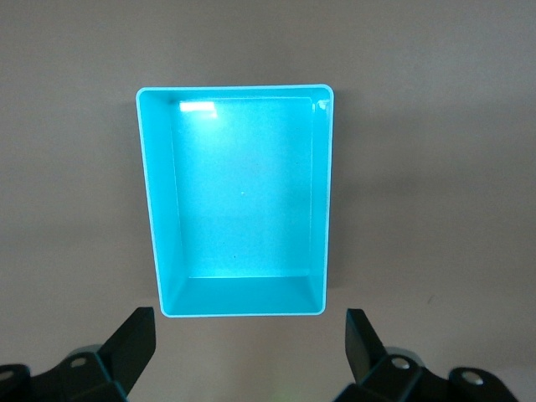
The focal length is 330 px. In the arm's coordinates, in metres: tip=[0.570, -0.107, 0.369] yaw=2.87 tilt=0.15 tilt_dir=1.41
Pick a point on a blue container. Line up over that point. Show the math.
Blue container: pixel (237, 157)
Spot straight below the gripper: (260, 188)
Gap right in the picture ~ -0.034 m
Gap up in the picture ~ 0.052 m
Picture right, in the arm's axes = (cos(yaw), sin(yaw)) = (cos(2.87), sin(2.87)) = (-0.963, 0.268)
Picture up, in the arm's axes = (-sin(yaw), cos(yaw)) = (-0.268, -0.963)
Move = gap right * picture right + gap up * picture up = -0.034 * (-0.963, 0.268) + 0.052 * (-0.268, -0.963) = (0.019, -0.059) m
Target = tip + move = (0.570, -0.107) + (0.019, -0.059) = (0.589, -0.166) m
Distance to move = sqrt(0.019**2 + (-0.059)**2) = 0.062 m
Lined up to begin with (within 0.02 m)? 0.062 >= 0.02, so no
